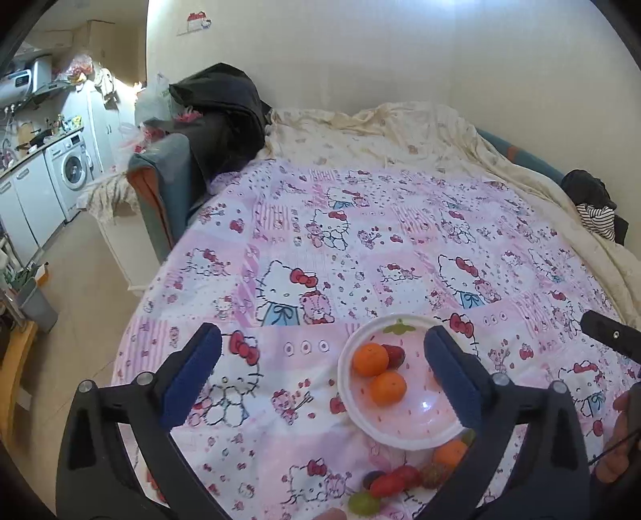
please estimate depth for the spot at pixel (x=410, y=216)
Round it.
Approx. 56 cm
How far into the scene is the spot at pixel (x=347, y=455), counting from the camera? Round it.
Approx. 20 cm
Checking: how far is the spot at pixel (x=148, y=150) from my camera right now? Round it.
Approx. 34 cm
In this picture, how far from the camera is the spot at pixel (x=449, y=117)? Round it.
Approx. 117 cm
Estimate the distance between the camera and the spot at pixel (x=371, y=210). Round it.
Approx. 58 cm
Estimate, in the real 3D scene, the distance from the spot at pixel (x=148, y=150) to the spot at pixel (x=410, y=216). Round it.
Approx. 58 cm
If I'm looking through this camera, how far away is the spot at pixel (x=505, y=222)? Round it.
Approx. 60 cm
